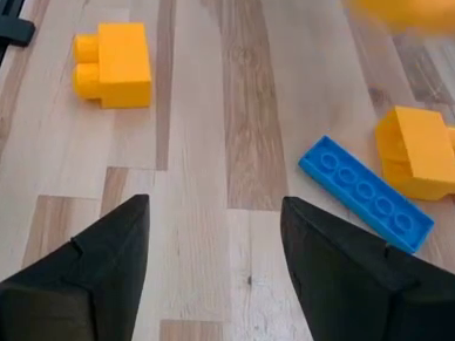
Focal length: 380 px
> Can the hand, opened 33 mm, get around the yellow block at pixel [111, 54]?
no
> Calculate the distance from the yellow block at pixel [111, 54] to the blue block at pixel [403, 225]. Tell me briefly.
I get 247 mm.
